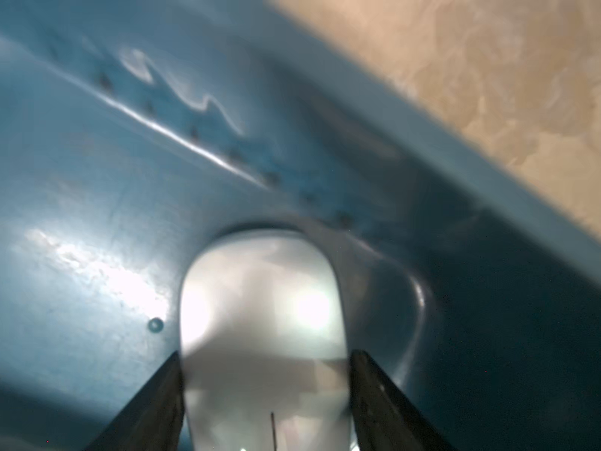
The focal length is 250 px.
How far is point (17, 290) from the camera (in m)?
0.093
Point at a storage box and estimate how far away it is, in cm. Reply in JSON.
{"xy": [31, 164], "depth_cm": 8.7}
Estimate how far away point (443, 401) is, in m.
0.100
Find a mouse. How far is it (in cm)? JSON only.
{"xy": [266, 308], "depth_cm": 8.4}
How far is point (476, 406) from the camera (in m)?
0.089
